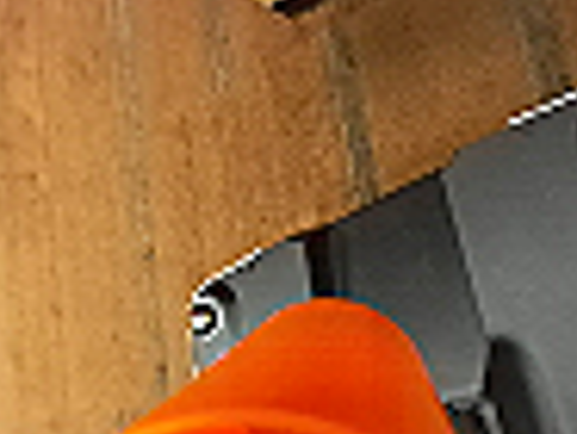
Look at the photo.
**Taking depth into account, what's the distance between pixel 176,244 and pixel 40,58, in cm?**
Straight-line distance, pixel 176,244 to pixel 40,58: 85 cm.

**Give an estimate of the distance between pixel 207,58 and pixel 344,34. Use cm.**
As the crow flies, pixel 207,58 to pixel 344,34 is 36 cm.

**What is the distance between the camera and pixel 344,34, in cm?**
The z-distance from the camera to pixel 344,34 is 100 cm.

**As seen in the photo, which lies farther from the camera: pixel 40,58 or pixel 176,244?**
Of pixel 40,58 and pixel 176,244, the one with the larger depth is pixel 40,58.

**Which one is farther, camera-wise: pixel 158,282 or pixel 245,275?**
Out of pixel 158,282 and pixel 245,275, the one further from the camera is pixel 158,282.

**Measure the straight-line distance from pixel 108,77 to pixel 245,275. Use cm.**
Going straight from pixel 108,77 to pixel 245,275 covers 95 cm.

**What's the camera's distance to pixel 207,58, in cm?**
Measured from the camera, pixel 207,58 is 125 cm away.

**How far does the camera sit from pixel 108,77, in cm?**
In camera coordinates, pixel 108,77 has a depth of 149 cm.

